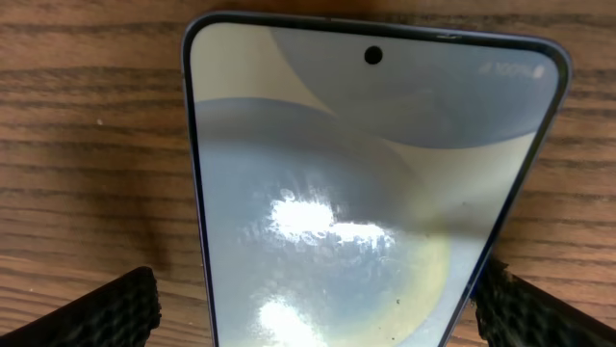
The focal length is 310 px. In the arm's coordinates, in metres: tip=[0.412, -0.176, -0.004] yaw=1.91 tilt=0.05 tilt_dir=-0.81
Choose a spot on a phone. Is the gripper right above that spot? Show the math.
Phone: at (369, 124)
Spot straight below the gripper: (305, 284)
Offset right in the picture ≈ 0.015 m
Offset up in the picture ≈ 0.051 m
Picture right, in the arm's axes = (cos(yaw), sin(yaw)) = (cos(1.91), sin(1.91)) = (-0.333, 0.943)
Picture up, in the arm's axes = (-sin(yaw), cos(yaw)) = (-0.943, -0.333)
Move = offset right × picture right + offset up × picture up = 0.015 × (-0.333, 0.943) + 0.051 × (-0.943, -0.333) = (-0.053, -0.003) m
Goal = tip + move = (0.412, -0.176) + (-0.053, -0.003) = (0.359, -0.179) m
Distance to move = √((-0.053)² + (-0.003)²) = 0.053 m
Lined up (within 0.02 m)? 0.053 ≥ 0.02, so no
